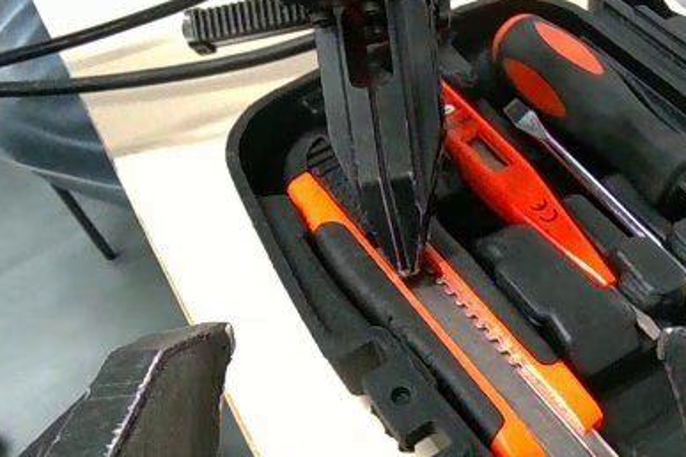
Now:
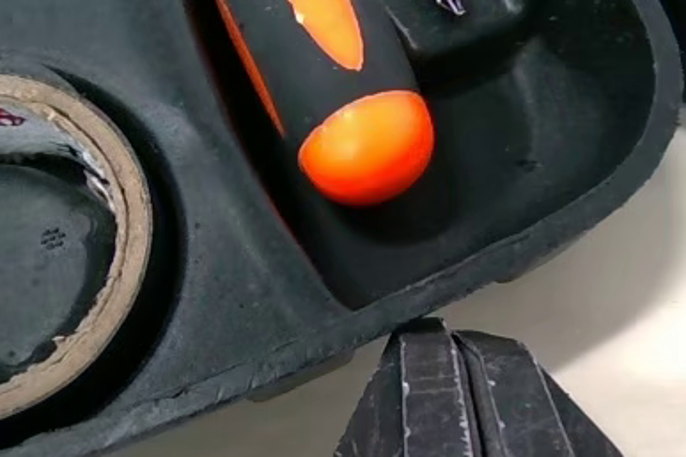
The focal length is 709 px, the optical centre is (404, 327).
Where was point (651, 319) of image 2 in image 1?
out of view
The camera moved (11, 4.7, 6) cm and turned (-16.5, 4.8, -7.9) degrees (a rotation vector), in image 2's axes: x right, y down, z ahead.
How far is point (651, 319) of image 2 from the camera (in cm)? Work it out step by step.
Match in image 1: out of view, so can't triangulate
Estimated depth ≈ 12.0 cm
